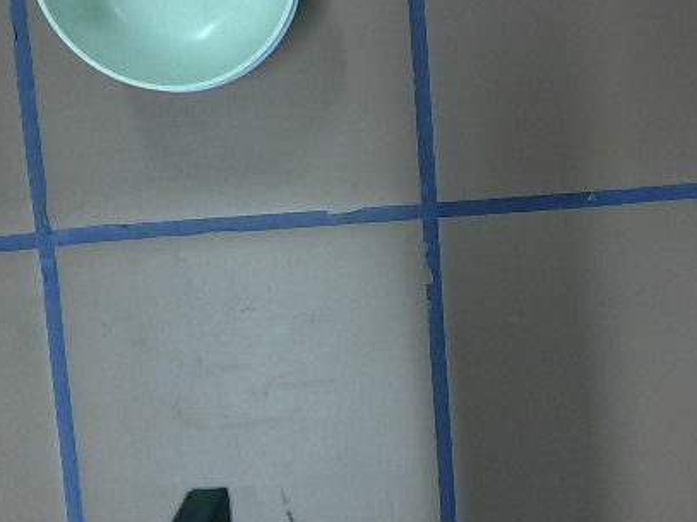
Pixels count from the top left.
What depth would a depth sensor at the camera report for the spot at pixel (617, 35)?
=> about 47.5 cm
What is the distance between the spot at pixel (369, 52) and the spot at pixel (617, 35), measured point to point?
=> about 15.4 cm
Say the depth of the spot at pixel (548, 88).
=> about 48.2 cm
What's the camera's distance to the spot at pixel (417, 101)?
=> about 48.8 cm
how far apart the spot at pixel (271, 521) and the spot at pixel (569, 365)
=> about 21.9 cm
So how far is the spot at pixel (67, 254) from the spot at pixel (548, 88)?
=> about 31.9 cm
